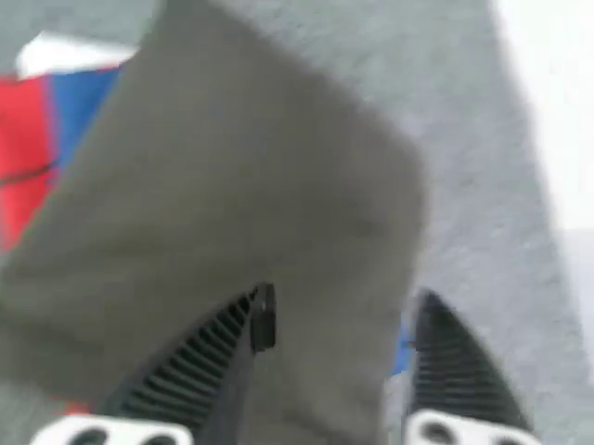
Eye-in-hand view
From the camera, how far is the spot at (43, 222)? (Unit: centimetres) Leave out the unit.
17.4
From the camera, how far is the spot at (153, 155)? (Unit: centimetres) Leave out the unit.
19.5
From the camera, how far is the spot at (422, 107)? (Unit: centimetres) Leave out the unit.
30.8
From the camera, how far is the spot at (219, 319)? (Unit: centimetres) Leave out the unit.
11.3
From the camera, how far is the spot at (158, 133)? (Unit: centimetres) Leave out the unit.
19.8
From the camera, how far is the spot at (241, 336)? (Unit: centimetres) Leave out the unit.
10.8
